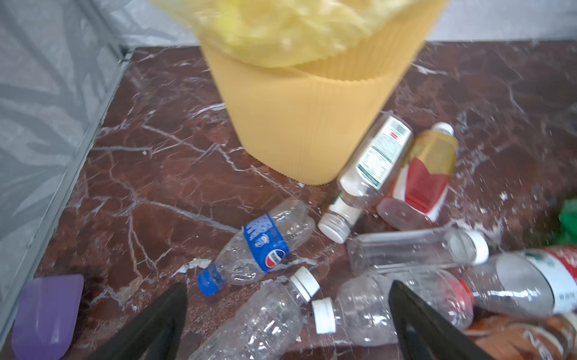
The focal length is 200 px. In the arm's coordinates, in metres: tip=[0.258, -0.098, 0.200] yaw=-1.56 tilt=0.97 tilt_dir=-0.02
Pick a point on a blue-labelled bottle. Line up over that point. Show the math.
Blue-labelled bottle: pixel (265, 243)
Going straight down, the gripper lands at: (281, 297)
Error right in the picture ≈ -0.019 m
Error up in the picture ≈ 0.055 m
Picture right, in the arm's axes = (cos(yaw), sin(yaw)) = (cos(-1.56), sin(-1.56)) = (0.011, -1.000)
Picture up, in the arm's axes = (-sin(yaw), cos(yaw)) = (1.000, 0.011)
Move = error right × picture right + error up × picture up = -0.019 × (0.011, -1.000) + 0.055 × (1.000, 0.011) = (0.055, 0.020) m
Target = tip + move = (0.258, -0.098) + (0.055, 0.020) = (0.313, -0.078) m
Distance to move = √(0.055² + 0.020²) = 0.059 m
Lined up to begin with (within 0.02 m)? 0.059 ≥ 0.02, so no
